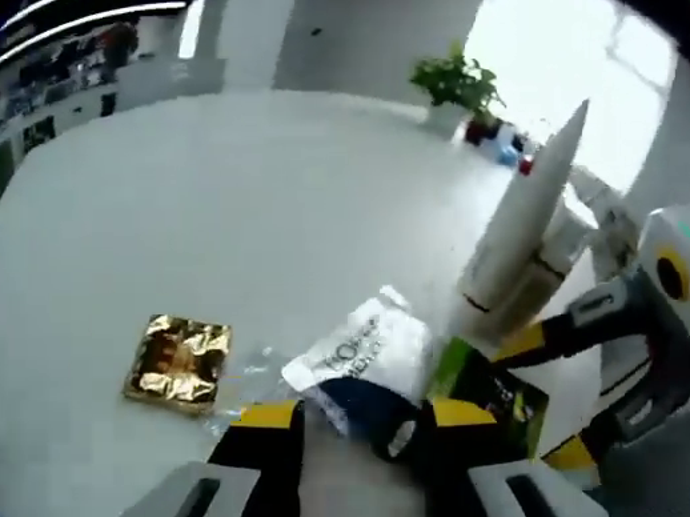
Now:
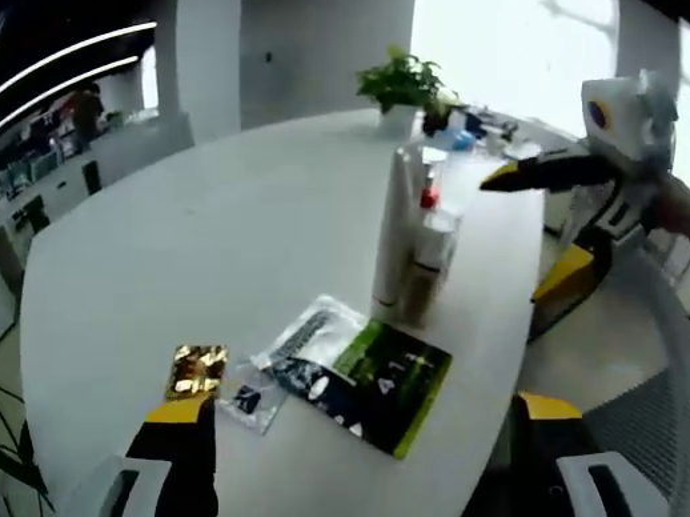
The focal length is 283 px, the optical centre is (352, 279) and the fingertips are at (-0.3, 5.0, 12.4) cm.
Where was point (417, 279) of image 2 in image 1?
[531, 281]
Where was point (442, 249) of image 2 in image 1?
[574, 251]
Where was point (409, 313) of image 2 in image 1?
[505, 324]
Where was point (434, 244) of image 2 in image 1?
[568, 243]
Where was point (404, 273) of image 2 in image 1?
[520, 272]
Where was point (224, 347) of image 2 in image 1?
[226, 329]
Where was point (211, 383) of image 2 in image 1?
[199, 386]
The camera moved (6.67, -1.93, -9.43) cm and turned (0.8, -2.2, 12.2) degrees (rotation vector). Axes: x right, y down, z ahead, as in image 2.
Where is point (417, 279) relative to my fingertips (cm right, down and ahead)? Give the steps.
In image 1: (531, 281)
Lens distortion: too large to triangulate
Depth by eye ≈ 25.1 cm
Right of the camera = (x - centre x) × depth / focal length = (417 - 352) × 25.1 / 283 = 5.8 cm
Down from the camera = (y - centre y) × depth / focal length = (279 - 279) × 25.1 / 283 = 0.0 cm
From the fingertips = (right, down, depth) - fingertips = (5.8, 0.0, 25.1) - (-0.3, 5.0, 12.4) = (6.1, -5.0, 12.7) cm
Between the fingers? no
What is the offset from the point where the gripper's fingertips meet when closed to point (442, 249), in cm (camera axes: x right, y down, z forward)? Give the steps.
In image 1: (574, 251)
Lens distortion: too large to triangulate
Depth by eye ≈ 22.8 cm
Right of the camera ≈ 7.5 cm
Down from the camera ≈ -2.5 cm
From the fingertips = (right, down, depth) - fingertips = (7.5, -2.5, 22.8) - (-0.3, 5.0, 12.4) = (7.8, -7.5, 10.4) cm
Between the fingers? no
